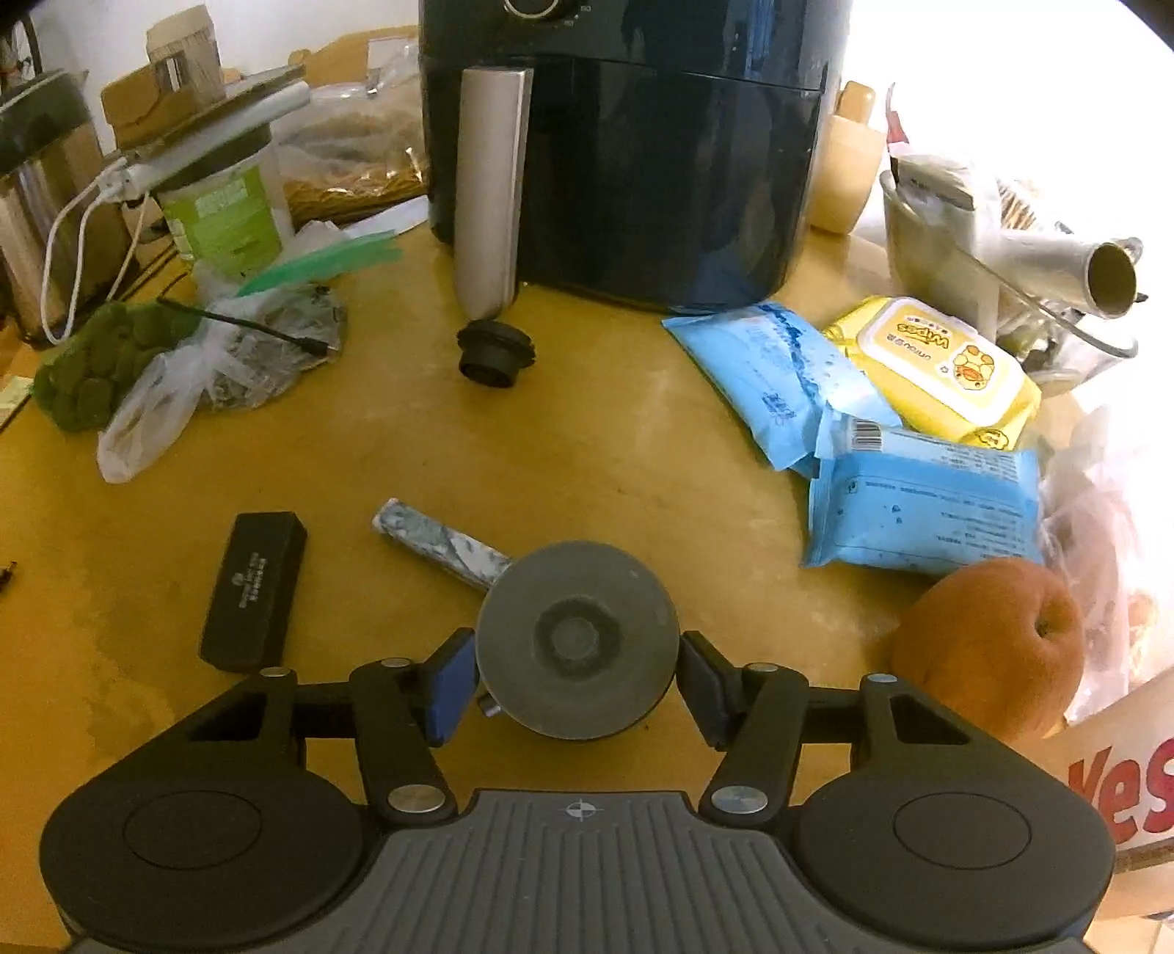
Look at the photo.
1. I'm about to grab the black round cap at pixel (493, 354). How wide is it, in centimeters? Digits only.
3.6
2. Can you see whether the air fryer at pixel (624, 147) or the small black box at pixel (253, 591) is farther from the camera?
air fryer
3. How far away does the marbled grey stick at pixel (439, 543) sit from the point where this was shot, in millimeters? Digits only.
208
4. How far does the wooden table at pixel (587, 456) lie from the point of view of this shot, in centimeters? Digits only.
24.8
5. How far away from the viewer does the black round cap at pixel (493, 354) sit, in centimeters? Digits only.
24.8
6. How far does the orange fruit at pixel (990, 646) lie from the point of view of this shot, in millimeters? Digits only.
139
